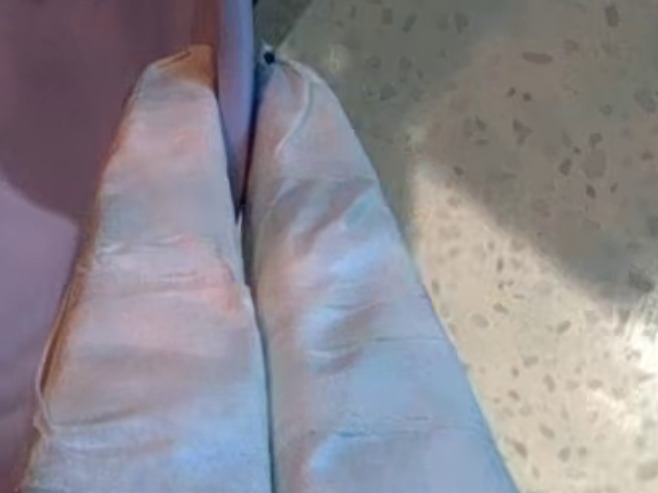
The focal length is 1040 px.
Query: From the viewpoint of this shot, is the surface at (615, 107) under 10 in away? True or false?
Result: true
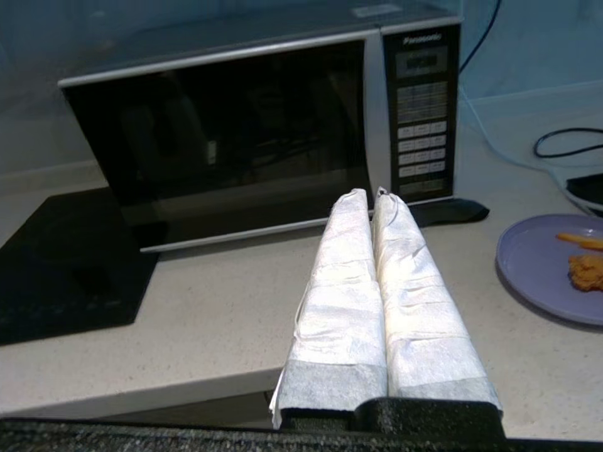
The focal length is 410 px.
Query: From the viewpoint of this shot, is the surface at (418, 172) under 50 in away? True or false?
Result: true
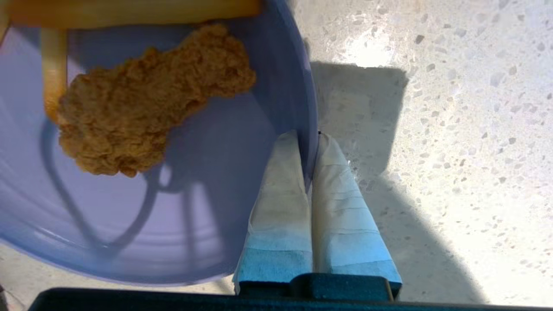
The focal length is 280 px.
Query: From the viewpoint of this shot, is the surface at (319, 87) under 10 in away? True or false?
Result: true
